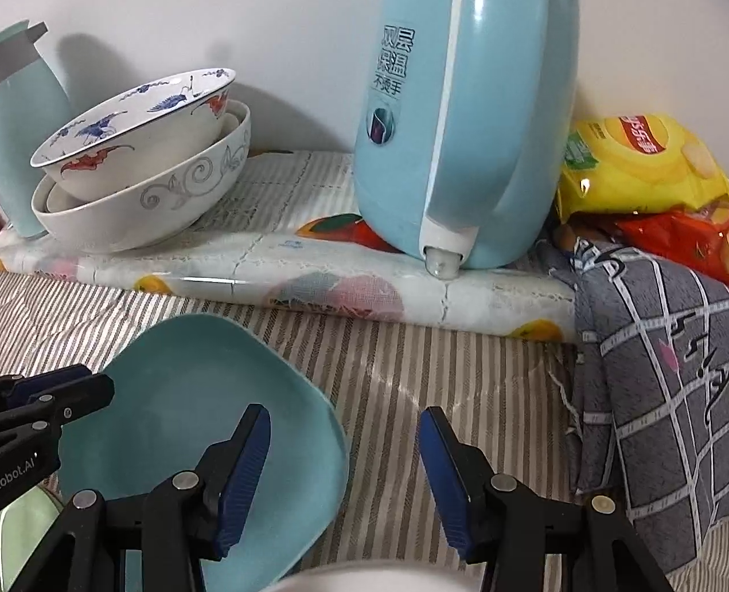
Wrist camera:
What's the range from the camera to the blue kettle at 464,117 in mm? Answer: 105mm
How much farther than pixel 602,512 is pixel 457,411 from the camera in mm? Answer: 125mm
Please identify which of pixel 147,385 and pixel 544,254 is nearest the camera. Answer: Pixel 147,385
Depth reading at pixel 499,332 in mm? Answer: 197mm
